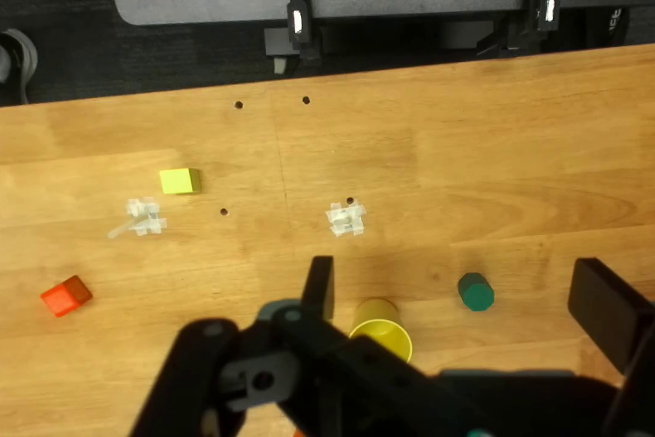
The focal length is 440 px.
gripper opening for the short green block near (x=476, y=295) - 4 cm
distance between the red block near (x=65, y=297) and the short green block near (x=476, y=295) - 51 cm
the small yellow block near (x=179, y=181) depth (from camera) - 52 cm
